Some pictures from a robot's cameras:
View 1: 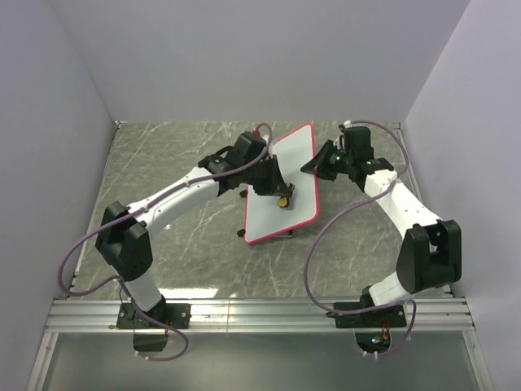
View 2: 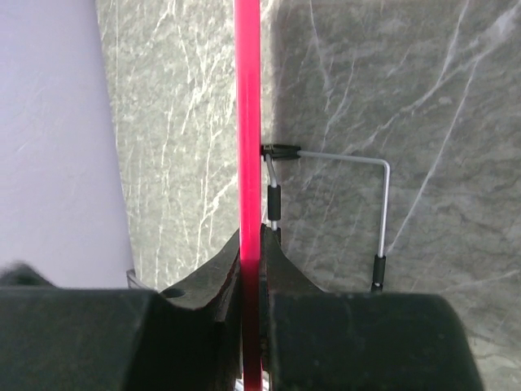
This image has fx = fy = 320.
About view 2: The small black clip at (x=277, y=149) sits 361 mm from the camera.
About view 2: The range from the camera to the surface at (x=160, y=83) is 538 mm.
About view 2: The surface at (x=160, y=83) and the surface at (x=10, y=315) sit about 565 mm from each other.
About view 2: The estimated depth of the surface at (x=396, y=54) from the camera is 258 mm.
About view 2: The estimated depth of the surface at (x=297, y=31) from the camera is 323 mm.
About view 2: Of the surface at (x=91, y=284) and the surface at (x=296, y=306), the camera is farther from the surface at (x=91, y=284).
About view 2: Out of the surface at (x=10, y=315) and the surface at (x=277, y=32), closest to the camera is the surface at (x=10, y=315).
